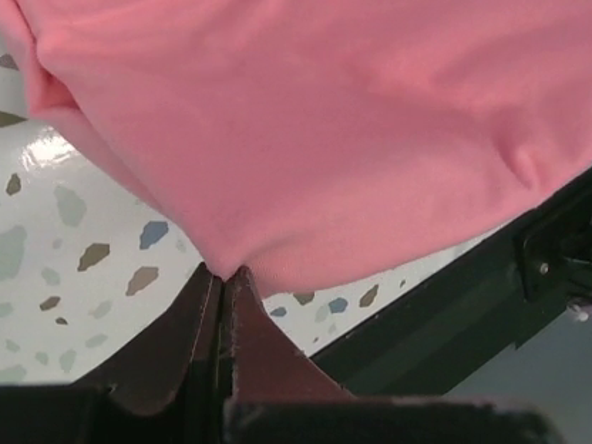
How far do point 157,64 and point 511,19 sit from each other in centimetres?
13.5

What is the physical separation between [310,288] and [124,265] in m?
0.159

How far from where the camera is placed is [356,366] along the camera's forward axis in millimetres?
405

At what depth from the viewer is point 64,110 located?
0.699 feet

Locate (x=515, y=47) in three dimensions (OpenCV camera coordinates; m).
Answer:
(0.079, -0.063, 0.200)

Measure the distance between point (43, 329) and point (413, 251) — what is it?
0.653 ft

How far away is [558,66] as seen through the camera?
192mm

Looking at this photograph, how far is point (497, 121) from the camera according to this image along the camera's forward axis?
0.637 feet

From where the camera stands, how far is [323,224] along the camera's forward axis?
0.153 meters

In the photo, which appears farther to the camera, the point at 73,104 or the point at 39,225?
the point at 39,225

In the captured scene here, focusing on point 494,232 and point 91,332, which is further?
point 494,232

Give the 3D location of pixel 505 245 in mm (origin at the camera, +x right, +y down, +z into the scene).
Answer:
(165, 18, 453)

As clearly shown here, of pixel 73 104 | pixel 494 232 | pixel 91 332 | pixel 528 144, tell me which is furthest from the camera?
pixel 494 232

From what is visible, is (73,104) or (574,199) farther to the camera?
(574,199)

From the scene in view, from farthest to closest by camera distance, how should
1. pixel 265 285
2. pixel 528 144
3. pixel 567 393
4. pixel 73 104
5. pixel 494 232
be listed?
pixel 567 393
pixel 494 232
pixel 73 104
pixel 528 144
pixel 265 285

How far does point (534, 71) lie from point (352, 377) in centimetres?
26.9

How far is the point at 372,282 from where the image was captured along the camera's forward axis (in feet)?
1.276

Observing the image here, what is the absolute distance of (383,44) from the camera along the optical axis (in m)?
0.220

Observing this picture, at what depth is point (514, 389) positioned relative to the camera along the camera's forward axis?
20.66 inches

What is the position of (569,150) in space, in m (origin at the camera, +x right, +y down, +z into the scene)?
(0.088, -0.024, 0.184)

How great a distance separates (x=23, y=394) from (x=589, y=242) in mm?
522

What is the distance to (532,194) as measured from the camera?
184mm

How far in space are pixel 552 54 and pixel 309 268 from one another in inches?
4.62
